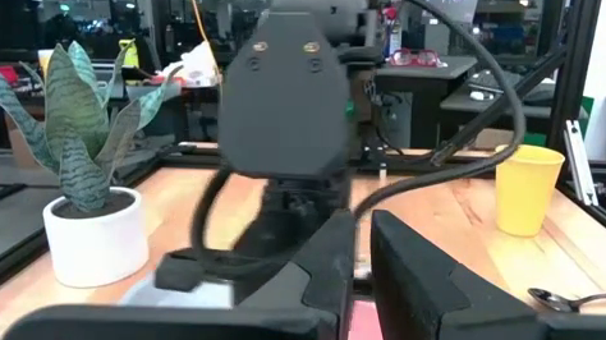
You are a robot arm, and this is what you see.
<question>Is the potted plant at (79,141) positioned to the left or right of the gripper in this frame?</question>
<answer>left</answer>
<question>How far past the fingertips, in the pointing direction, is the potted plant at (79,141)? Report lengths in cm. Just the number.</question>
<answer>27.7</answer>
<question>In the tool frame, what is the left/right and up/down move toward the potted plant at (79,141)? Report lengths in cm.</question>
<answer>24.4 left, then 6.5 down</answer>
